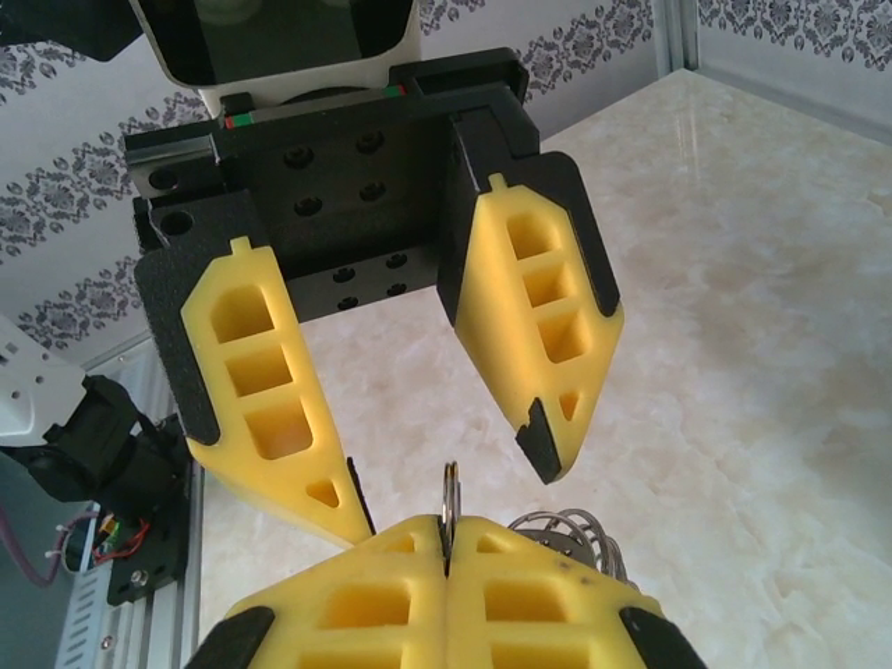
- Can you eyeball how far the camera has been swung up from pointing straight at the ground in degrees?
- roughly 48°
